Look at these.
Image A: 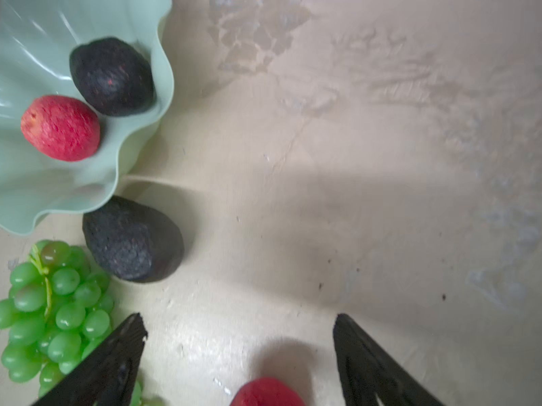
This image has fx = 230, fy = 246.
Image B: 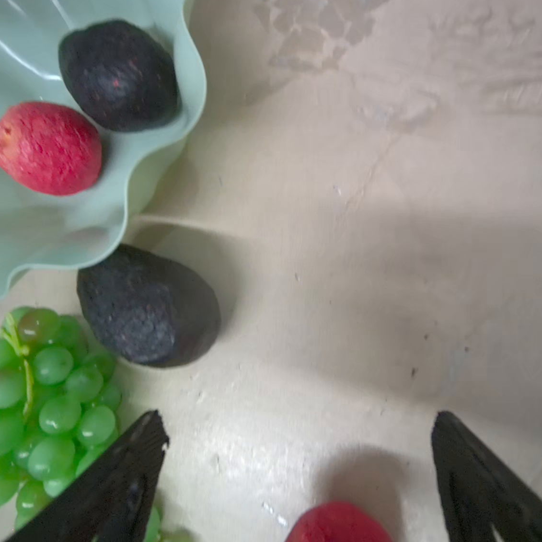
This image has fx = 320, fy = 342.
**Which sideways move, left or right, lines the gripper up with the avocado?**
left

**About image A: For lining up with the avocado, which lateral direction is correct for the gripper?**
left

